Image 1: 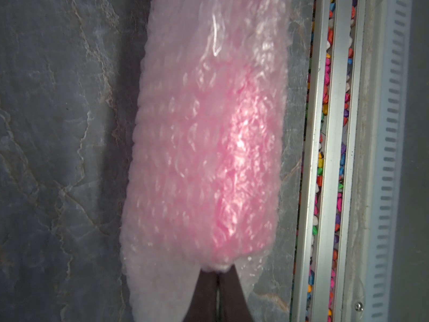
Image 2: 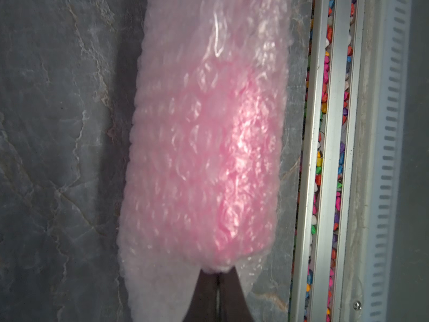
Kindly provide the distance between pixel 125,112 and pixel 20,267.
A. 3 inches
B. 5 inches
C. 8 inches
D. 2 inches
B
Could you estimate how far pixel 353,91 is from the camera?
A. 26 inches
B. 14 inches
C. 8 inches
C
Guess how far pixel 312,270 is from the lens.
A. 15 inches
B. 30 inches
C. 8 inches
C
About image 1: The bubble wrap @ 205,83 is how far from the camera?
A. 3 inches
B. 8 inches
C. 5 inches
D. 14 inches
A
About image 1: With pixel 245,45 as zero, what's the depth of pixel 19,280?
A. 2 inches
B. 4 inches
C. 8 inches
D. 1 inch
A
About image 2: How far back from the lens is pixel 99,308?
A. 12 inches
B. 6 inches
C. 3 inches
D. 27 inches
B
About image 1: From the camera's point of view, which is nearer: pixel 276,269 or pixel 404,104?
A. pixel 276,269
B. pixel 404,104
A
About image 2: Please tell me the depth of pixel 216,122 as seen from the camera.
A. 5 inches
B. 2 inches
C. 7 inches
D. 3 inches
D
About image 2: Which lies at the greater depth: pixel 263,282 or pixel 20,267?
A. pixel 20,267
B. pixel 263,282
B
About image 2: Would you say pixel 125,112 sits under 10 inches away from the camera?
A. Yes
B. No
A
